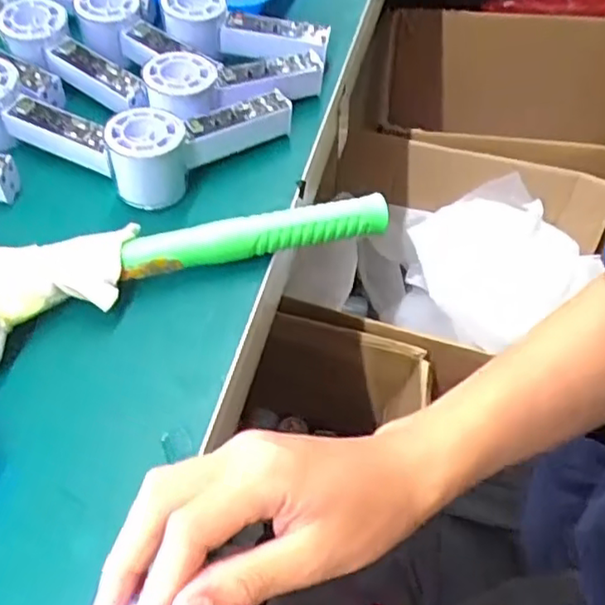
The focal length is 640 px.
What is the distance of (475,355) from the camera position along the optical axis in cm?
80.0

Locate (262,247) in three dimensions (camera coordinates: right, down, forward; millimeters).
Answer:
(-28, -39, 452)

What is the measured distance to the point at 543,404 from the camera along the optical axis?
1.136ft

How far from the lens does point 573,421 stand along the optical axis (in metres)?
0.361

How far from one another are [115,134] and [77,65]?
0.426ft

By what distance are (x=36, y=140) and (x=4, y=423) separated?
0.794ft

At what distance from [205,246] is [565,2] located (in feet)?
3.840

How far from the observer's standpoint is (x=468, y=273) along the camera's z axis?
0.967 metres

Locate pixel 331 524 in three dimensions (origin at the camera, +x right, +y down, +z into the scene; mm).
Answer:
(13, 95, 275)

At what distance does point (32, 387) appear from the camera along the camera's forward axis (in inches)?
16.35

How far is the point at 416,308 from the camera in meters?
1.051

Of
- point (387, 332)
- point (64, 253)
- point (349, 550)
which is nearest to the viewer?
point (349, 550)

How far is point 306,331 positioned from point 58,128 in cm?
43.7

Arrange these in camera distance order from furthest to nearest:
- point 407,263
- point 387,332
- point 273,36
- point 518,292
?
point 407,263, point 518,292, point 387,332, point 273,36

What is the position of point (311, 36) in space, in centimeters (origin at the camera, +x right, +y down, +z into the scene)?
(0.8, -23.9, 57.6)

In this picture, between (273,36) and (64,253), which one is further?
(273,36)

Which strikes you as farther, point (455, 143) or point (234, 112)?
point (455, 143)

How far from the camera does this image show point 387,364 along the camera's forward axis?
2.678 feet

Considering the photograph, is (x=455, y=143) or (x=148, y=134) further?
(x=455, y=143)

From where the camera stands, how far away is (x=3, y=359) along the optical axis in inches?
16.50

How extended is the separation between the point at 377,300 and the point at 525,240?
0.937ft

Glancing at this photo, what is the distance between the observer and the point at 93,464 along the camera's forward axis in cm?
39.5

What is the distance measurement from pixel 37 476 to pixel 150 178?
220 millimetres
